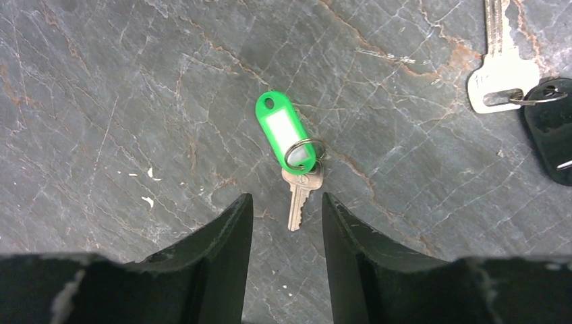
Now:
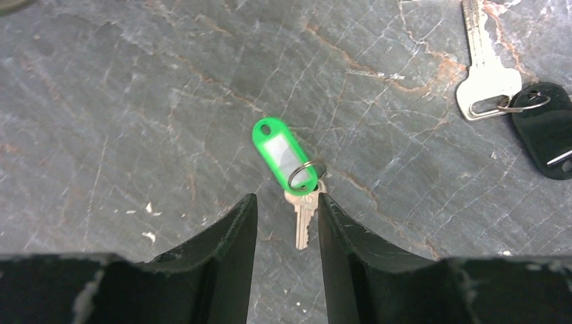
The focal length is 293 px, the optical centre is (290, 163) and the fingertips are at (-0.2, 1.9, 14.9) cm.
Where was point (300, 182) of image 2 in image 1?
[298, 160]
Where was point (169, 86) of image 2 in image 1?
[180, 51]
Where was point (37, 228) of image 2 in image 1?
[46, 181]
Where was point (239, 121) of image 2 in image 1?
[244, 93]
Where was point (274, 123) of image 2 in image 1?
[278, 98]
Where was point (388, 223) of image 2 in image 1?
[383, 214]
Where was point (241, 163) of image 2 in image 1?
[242, 136]
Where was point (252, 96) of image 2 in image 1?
[259, 68]
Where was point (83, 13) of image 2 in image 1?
out of view
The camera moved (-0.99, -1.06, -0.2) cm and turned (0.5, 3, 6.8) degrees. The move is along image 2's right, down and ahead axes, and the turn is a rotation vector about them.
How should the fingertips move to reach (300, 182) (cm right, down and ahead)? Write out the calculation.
In image 1: (298, 160)
Lens distortion: small
Corrected for the turn = (298, 160) rotated by (-0.5, -3, -6.8) degrees = (282, 163)
Disparity in y = 163 − 182 = -19 px
Pixels from centre = 163 − 163 = 0 px
Depth = (focal length × move down − pixels from centre × move ahead) ÷ disparity = (293 × (-1.06) − 0 × (-0.2)) ÷ (-19) = (-310.58 − 0) ÷ (-19) = -310.58 ÷ (-19) = 16.3 cm
Right of the camera = (x − centre x) × depth ÷ focal length = (300 − 290) × 16.3 ÷ 293 = 0.6 cm
Down from the camera = (y − centre y) × depth ÷ focal length = (182 − 163) × 16.3 ÷ 293 = 1.1 cm
From the fingertips = (right, down, depth) − fingertips = (0.6, 1.1, 16.3) − (-0.2, 1.9, 14.9) = (0.8, -0.8, 1.4) cm
Would closing now pinch that exact spot? no
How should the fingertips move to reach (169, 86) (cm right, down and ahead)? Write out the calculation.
In image 1: (180, 51)
Lens distortion: small
Corrected for the turn = (180, 51) rotated by (-0.5, -3, -6.8) degrees = (150, 66)
Disparity in y = 66 − 86 = -20 px
Pixels from centre = 66 − 163 = -97 px
Depth = (focal length × move down − pixels from centre × move ahead) ÷ disparity = (293 × (-1.06) − (-97) × (-0.2)) ÷ (-20) = (-310.58 − 19.4) ÷ (-20) = -329.98 ÷ (-20) = 16.5 cm
Right of the camera = (x − centre x) × depth ÷ focal length = (169 − 290) × 16.5 ÷ 293 = -6.8 cm
Down from the camera = (y − centre y) × depth ÷ focal length = (86 − 163) × 16.5 ÷ 293 = -4.3 cm
From the fingertips = (right, down, depth) − fingertips = (-6.8, -4.3, 16.5) − (-0.2, 1.9, 14.9) = (-6.6, -6.2, 1.6) cm
Would closing now pinch that exact spot? no
